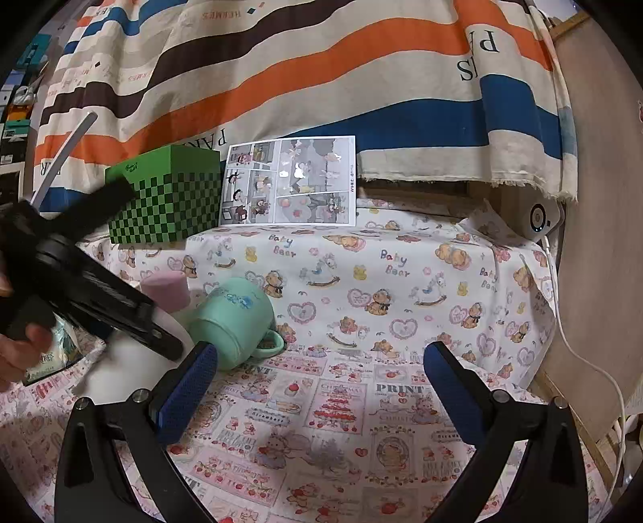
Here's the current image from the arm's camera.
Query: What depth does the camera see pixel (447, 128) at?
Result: 24.4 centimetres
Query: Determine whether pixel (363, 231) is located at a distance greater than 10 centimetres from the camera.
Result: Yes
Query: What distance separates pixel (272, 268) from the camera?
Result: 29.6 centimetres
